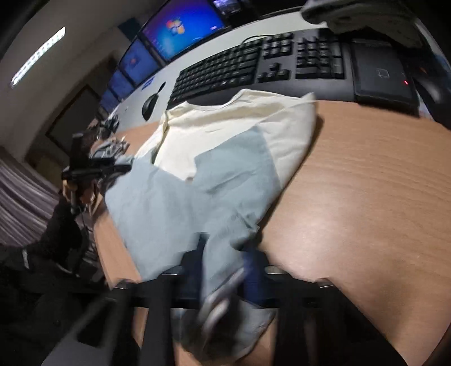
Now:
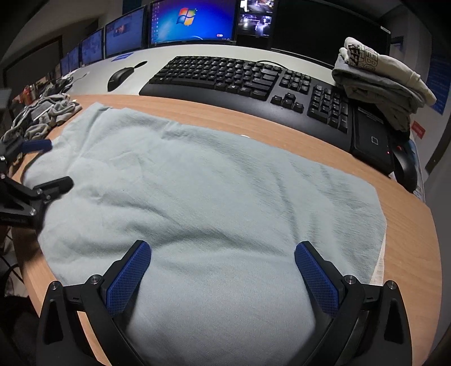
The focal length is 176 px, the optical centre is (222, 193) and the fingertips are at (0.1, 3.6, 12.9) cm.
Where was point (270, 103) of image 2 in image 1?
[258, 83]
